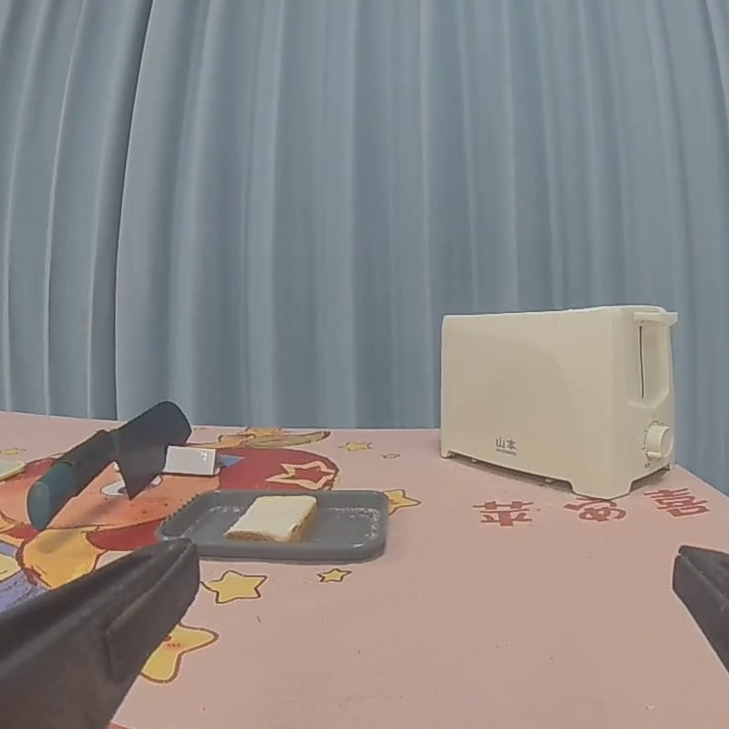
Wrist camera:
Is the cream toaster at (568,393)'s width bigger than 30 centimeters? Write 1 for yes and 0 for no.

0

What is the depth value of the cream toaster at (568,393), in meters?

It's about 0.419 meters away.

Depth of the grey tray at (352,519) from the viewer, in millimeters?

It's about 358 millimeters away.

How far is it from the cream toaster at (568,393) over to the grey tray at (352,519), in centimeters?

Roughly 20.0 centimeters.

